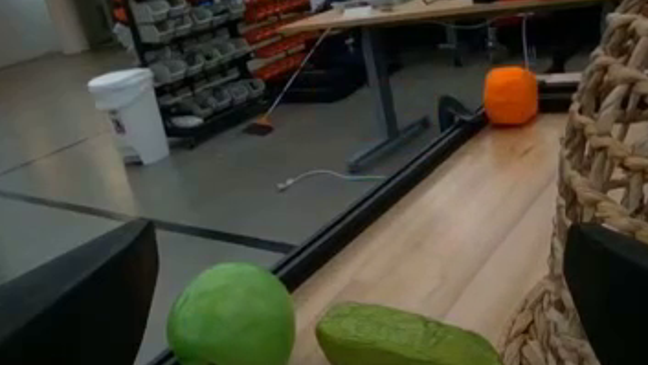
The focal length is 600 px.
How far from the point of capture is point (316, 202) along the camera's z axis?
2723 mm

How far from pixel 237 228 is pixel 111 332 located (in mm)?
2573

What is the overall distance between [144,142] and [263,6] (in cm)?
152.7

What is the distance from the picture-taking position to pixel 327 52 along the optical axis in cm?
448.5

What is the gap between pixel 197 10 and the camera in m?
4.14

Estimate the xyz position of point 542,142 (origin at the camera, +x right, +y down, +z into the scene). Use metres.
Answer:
(0.251, -0.047, 0.682)

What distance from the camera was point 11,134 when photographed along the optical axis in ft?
16.07

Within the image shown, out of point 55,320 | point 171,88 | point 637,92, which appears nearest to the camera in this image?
point 55,320

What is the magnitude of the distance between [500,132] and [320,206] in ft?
6.41

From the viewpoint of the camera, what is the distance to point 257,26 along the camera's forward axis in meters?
4.50

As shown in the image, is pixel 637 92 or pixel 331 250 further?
pixel 331 250

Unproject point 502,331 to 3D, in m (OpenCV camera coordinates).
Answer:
(0.116, 0.097, 0.393)

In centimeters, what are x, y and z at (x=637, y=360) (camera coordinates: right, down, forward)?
(4.7, 2.6, 9.0)

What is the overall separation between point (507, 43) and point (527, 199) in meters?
3.69

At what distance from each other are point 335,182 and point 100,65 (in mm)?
3574

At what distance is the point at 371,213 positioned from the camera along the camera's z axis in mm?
590

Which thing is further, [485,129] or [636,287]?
[485,129]

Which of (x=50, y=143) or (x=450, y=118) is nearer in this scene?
(x=450, y=118)

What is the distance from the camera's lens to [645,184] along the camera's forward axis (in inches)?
7.84

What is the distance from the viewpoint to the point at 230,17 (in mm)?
4292

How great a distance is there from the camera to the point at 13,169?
4210 millimetres

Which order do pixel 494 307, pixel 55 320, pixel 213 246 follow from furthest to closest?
1. pixel 213 246
2. pixel 494 307
3. pixel 55 320

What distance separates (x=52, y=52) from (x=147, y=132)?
9.299 feet
